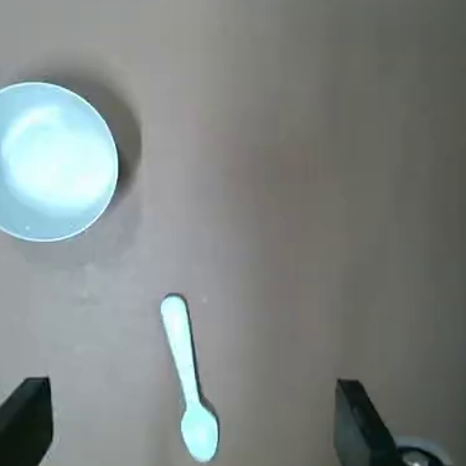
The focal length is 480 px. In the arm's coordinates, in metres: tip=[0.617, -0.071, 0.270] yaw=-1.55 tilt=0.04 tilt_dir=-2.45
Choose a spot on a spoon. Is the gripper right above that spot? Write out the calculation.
Spoon: pixel (186, 378)
Spot straight below the gripper: (208, 239)
Error right in the image ≈ -0.022 m
Error up in the image ≈ -0.127 m
Image right, in the arm's axes = (cos(yaw), sin(yaw)) = (cos(-1.55), sin(-1.55)) = (0.021, -1.000)
Image up, in the arm's axes = (-sin(yaw), cos(yaw)) = (1.000, 0.021)
Move = error right * image right + error up * image up = -0.022 * (0.021, -1.000) + (-0.127) * (1.000, 0.021) = (-0.127, 0.019) m
Goal = tip + move = (0.617, -0.071) + (-0.127, 0.019) = (0.490, -0.052) m
Length of the move = sqrt((-0.127)^2 + 0.019^2) = 0.128 m
Lined up (within 0.02 m)? 0.128 >= 0.02, so no
